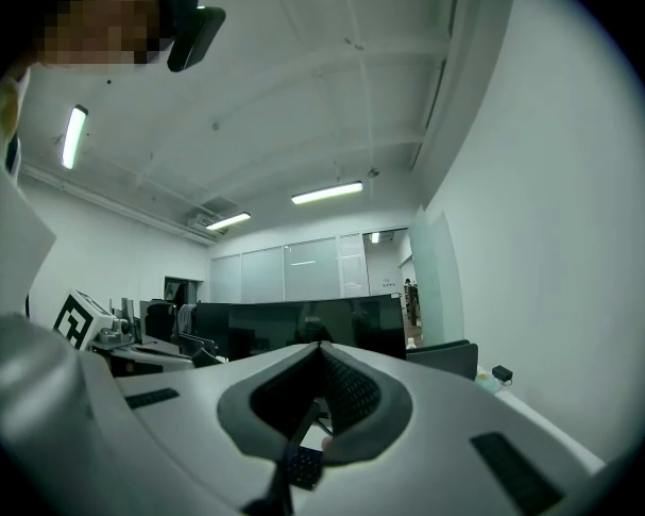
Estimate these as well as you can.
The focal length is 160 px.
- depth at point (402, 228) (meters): 2.75
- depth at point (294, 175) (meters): 2.95
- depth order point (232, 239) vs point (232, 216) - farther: point (232, 239)
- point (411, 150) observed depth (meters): 2.50
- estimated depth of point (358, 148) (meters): 2.22
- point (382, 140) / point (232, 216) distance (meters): 2.95
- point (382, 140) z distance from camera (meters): 2.13
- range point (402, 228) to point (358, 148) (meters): 1.57
